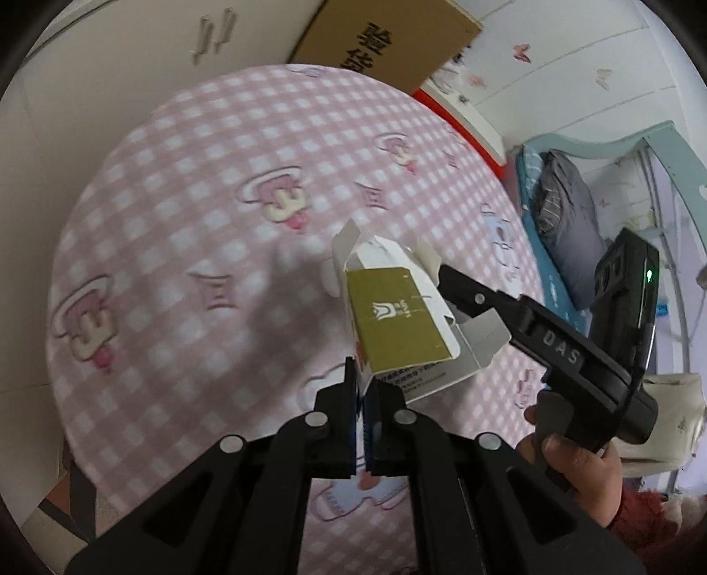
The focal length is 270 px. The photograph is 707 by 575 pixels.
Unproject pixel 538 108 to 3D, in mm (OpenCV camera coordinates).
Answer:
(1069, -1096, 1026)

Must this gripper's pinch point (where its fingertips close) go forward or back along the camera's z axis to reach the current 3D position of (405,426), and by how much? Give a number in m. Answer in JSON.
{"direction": "back", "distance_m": 0.057}

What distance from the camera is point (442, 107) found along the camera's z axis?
104.1 centimetres

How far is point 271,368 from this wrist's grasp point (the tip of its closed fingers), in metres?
0.055

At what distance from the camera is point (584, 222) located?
3.444ft

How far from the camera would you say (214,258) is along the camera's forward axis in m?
0.145

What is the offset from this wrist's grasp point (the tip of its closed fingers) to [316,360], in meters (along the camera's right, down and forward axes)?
(-0.024, 0.006, 0.037)

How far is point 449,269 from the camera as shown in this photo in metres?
0.153

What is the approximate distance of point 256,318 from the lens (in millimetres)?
153

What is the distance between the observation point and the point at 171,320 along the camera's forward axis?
0.415 ft

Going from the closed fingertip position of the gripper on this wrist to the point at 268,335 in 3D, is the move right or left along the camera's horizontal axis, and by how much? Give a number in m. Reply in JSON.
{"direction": "left", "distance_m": 0.051}

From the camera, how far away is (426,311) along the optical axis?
0.344 feet

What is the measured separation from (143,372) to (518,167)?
5.846 ft

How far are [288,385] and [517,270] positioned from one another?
0.336m

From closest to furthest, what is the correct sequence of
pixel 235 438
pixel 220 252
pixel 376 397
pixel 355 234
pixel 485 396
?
pixel 235 438 → pixel 376 397 → pixel 355 234 → pixel 220 252 → pixel 485 396

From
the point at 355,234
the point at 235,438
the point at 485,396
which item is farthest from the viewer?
the point at 485,396

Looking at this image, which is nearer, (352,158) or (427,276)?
(427,276)

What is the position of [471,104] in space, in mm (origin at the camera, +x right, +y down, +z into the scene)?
(689, -1136, 1214)

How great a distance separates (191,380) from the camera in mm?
126

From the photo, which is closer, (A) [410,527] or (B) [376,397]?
(B) [376,397]

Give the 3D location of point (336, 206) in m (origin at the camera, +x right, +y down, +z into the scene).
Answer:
(-0.014, -0.067, 0.196)

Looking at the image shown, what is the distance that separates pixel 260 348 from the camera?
15.1 centimetres

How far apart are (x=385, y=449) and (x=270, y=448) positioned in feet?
0.106

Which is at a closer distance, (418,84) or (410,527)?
(410,527)

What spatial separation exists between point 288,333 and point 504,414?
27.1 cm

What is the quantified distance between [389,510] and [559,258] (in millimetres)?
1497

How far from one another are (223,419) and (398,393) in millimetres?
105
